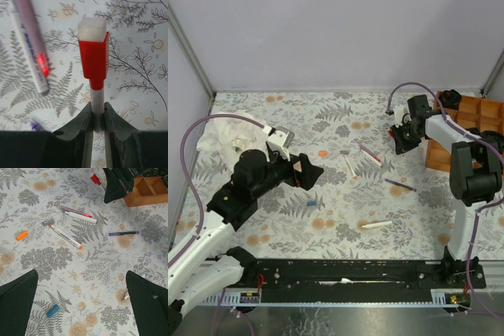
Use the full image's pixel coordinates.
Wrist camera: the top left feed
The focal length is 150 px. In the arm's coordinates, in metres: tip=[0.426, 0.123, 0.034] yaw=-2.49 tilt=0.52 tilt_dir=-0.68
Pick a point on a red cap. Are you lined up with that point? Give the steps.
Red cap: pixel (94, 56)
Where the gripper would land: (98, 104)
Error right in the picture: about 0.006 m (as if seen from straight overhead; perspective puts the point's pixel left of the landing spot)
Error up in the picture: about 0.057 m
Picture right, in the arm's axes = (cos(yaw), sin(yaw)) = (cos(-2.49), sin(-2.49)) = (-0.795, -0.606)
Picture up, in the arm's axes = (-sin(yaw), cos(yaw)) = (0.606, -0.795)
Move = error right * picture right + error up * picture up = 0.006 * (-0.795, -0.606) + 0.057 * (0.606, -0.795) = (0.030, -0.049) m
Target = tip + move = (0.426, 0.123) + (0.030, -0.049) = (0.456, 0.074) m
Length of the move = sqrt(0.030^2 + (-0.049)^2) = 0.057 m
Lined up (within 0.02 m)? 0.057 >= 0.02, so no
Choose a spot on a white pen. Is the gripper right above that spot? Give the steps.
White pen: pixel (98, 98)
Where the gripper would land: (98, 104)
Error right in the picture: about 0.006 m
Error up in the picture: about 0.026 m
Picture right, in the arm's axes = (cos(yaw), sin(yaw)) = (cos(-2.49), sin(-2.49)) = (-0.795, -0.606)
Picture up, in the arm's axes = (-sin(yaw), cos(yaw)) = (0.606, -0.795)
Move = error right * picture right + error up * picture up = 0.006 * (-0.795, -0.606) + 0.026 * (0.606, -0.795) = (0.011, -0.024) m
Target = tip + move = (0.426, 0.123) + (0.011, -0.024) = (0.437, 0.099) m
Length of the move = sqrt(0.011^2 + (-0.024)^2) = 0.026 m
Lined up (within 0.02 m)? 0.026 >= 0.02, so no
